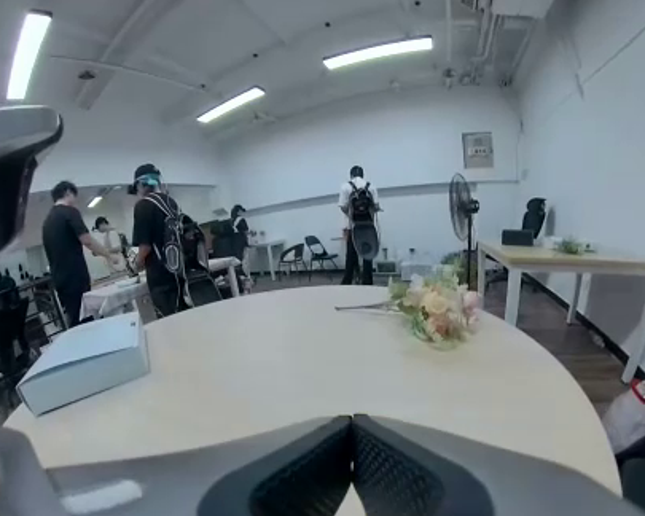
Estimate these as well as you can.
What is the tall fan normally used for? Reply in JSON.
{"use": "moving air to cool people or a room"}
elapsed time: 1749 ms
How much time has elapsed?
The elapsed time is 1749 ms.
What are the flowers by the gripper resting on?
They are resting on a pale, rounded table.
Does the surface at x=228, y=187 lie farther from the camera than the tabletop @ x=303, y=349? Format: JSON
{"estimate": true}
Give me the range from the camera to the surface at x=306, y=209. In m, please. Format: JSON
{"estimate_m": 4.97}
Along the viewing direction, how far away is the surface at x=443, y=231? In m, please. Format: JSON
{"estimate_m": 4.03}
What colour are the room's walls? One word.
White
What distance separates the surface at x=182, y=199 from the camera? In m, please. Format: JSON
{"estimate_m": 4.97}
